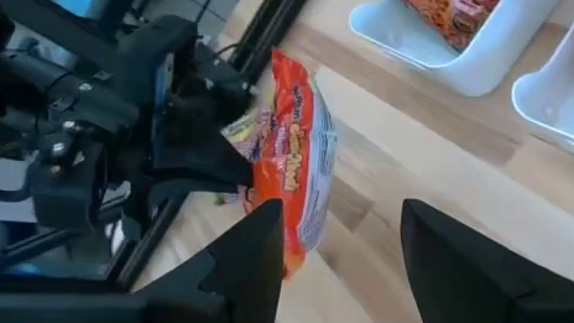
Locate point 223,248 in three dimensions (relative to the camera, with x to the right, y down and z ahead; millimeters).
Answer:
(-12, 16, 75)

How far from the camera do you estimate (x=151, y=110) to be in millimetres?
275

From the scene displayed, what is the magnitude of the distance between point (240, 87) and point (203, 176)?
30.0cm

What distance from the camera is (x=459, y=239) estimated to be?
0.255ft

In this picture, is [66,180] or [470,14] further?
[470,14]

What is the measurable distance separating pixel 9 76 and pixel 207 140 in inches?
5.22

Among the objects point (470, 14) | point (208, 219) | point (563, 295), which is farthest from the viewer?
point (208, 219)

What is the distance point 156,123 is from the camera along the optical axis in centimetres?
27.9

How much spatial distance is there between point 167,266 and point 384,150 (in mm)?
391

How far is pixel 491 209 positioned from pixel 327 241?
0.565 feet

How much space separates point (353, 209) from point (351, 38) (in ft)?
0.707

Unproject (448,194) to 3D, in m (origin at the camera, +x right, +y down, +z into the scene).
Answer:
(0.145, 0.030, 0.352)

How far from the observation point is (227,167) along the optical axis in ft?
0.977

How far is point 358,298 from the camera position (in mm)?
385

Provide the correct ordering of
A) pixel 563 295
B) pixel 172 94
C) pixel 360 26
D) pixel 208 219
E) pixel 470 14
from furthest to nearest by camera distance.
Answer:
pixel 208 219
pixel 360 26
pixel 470 14
pixel 172 94
pixel 563 295

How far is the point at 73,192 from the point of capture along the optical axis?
0.249 m

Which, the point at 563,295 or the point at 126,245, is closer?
the point at 563,295

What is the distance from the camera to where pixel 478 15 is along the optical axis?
326mm

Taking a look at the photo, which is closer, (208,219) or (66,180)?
(66,180)

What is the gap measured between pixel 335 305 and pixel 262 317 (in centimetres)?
34.0

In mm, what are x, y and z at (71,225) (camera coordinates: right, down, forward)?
(-139, 41, 265)

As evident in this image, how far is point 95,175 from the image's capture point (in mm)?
254

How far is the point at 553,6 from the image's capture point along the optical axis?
1.067 feet
